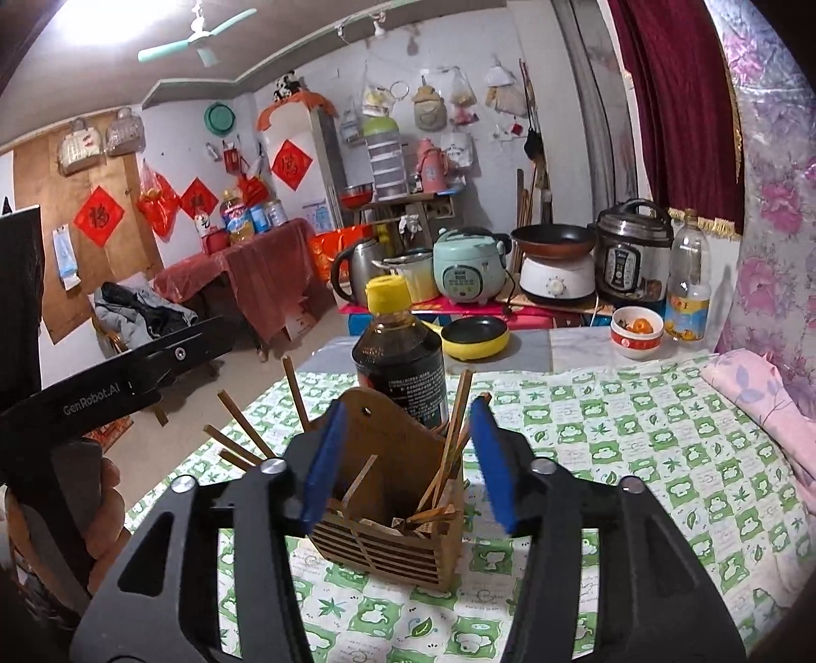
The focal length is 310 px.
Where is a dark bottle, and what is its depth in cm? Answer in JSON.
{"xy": [398, 355], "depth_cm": 23.4}
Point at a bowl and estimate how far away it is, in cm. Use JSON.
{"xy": [636, 346], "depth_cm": 48.2}
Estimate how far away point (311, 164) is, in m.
2.120
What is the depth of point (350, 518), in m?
0.203
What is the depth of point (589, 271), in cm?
74.5
